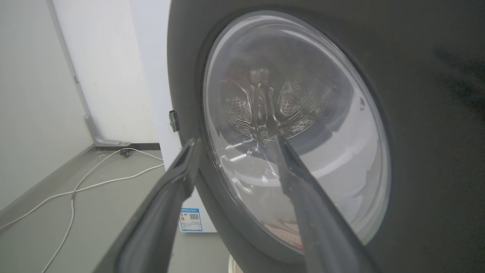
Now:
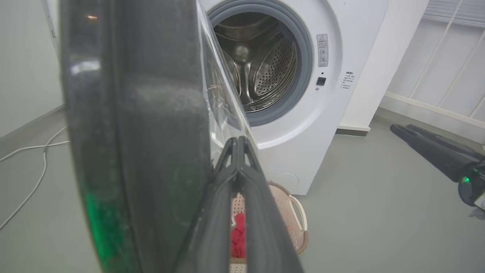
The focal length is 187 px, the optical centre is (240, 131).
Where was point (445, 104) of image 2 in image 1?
out of view
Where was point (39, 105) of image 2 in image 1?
[67, 150]
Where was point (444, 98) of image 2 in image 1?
out of view
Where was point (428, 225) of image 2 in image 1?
out of view
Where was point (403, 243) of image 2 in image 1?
out of view
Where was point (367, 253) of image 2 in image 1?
out of view
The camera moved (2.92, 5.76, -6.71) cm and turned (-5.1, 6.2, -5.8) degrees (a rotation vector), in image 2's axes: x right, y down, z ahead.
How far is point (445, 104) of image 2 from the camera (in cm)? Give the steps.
In image 1: out of view, so can't triangulate
Estimated depth ≈ 120.5 cm
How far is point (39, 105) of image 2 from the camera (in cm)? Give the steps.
In image 1: (67, 150)
Lens distortion: too large to triangulate
Estimated depth ≈ 93.0 cm
